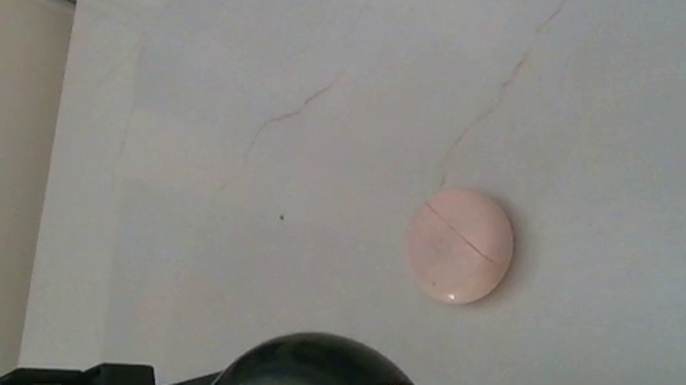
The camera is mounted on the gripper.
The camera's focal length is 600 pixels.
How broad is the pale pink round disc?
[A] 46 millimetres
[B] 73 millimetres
[A] 46 millimetres
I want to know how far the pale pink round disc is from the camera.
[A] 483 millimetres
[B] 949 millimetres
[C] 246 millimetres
[C] 246 millimetres
